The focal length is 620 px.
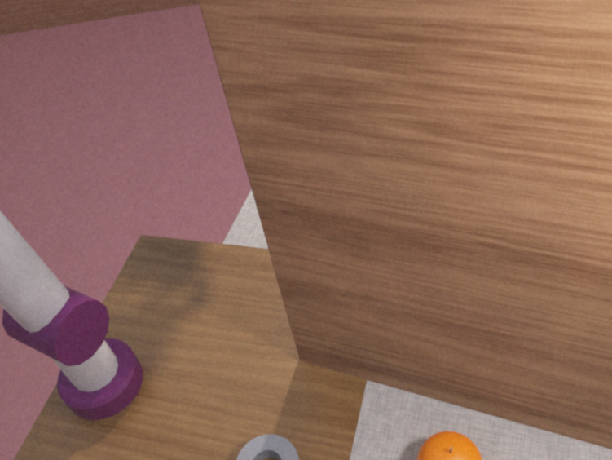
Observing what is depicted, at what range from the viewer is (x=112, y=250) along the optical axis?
2.201 meters

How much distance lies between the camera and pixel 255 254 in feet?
2.811

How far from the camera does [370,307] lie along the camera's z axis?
1.945 feet

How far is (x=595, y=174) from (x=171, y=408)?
526mm

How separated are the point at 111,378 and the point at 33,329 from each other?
0.429 feet

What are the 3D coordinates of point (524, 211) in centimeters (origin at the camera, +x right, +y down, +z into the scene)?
(15.1, -1.3, 43.1)

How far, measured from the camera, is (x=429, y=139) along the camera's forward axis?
0.416m

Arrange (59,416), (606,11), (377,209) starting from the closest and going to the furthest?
1. (606,11)
2. (377,209)
3. (59,416)

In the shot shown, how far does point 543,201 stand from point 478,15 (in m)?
0.140

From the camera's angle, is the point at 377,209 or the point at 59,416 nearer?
the point at 377,209

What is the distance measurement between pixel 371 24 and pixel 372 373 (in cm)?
42.6

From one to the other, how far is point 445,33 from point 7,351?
1967 millimetres

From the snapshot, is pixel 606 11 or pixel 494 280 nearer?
pixel 606 11

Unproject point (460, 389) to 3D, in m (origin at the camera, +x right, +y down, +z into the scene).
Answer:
(0.159, 0.164, 0.641)

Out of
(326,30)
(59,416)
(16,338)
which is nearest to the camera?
(326,30)

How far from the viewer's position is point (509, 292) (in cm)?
49.9

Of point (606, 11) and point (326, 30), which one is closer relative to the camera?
point (606, 11)

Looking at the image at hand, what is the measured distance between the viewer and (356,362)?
0.683 metres

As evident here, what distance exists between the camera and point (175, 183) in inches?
94.37

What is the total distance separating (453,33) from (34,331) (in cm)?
48.4

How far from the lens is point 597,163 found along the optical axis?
38.0 cm

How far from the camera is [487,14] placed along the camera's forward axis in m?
0.338

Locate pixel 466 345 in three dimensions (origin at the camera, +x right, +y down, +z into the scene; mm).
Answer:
(149, 107, 578)
